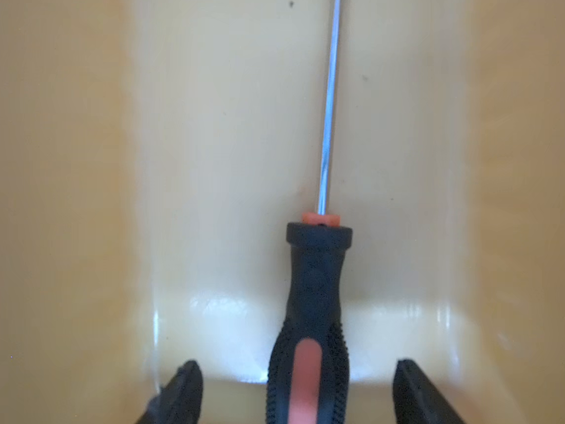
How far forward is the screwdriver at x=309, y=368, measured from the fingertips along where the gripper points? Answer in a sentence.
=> Projected onto the approach axis, the distance from the fingertips to the screwdriver at x=309, y=368 comes to 9mm.
